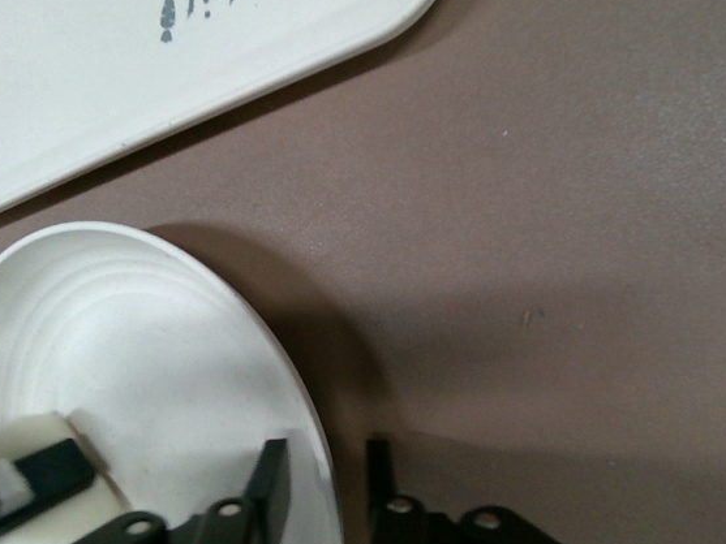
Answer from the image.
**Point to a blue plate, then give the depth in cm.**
I can't see the blue plate here.

**Estimate the distance that separates the surface at (712, 124) and the surface at (468, 106). Round it.**
They're about 6 cm apart.

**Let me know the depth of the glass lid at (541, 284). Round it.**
I can't see the glass lid here.

